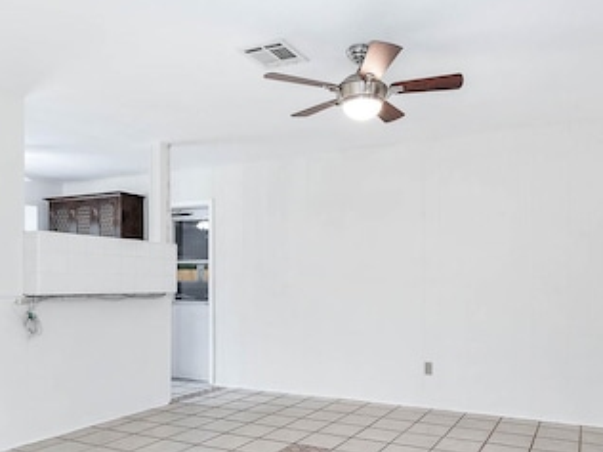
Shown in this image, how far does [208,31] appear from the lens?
114 inches

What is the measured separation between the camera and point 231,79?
3.54 meters

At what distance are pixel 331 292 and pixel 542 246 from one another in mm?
1990

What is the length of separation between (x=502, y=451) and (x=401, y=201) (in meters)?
2.37

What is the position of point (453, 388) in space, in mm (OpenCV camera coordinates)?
(1332, 1426, 4560)

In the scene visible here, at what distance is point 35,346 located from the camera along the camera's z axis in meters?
3.88

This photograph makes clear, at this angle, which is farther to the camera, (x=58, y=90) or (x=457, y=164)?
(x=457, y=164)

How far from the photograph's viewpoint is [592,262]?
4127 millimetres

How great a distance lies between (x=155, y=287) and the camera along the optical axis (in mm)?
4786

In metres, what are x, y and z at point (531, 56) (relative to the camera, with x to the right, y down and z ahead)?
(1.28, -0.93, 3.06)

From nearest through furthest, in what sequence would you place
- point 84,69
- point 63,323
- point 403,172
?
point 84,69, point 63,323, point 403,172

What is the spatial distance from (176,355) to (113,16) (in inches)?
175

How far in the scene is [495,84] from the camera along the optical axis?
11.5 feet

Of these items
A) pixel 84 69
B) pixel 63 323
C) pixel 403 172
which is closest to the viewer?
pixel 84 69

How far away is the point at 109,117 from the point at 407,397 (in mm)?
3410

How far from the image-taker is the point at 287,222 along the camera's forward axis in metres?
5.59

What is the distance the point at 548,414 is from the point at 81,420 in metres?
3.67

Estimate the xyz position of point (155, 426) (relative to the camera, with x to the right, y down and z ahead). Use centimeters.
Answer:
(-112, 157, 417)

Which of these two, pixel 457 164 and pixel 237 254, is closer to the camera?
pixel 457 164

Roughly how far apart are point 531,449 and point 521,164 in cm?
226

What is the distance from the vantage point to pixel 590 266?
4132mm

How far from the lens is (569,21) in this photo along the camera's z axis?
2656mm

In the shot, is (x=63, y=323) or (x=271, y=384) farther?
(x=271, y=384)
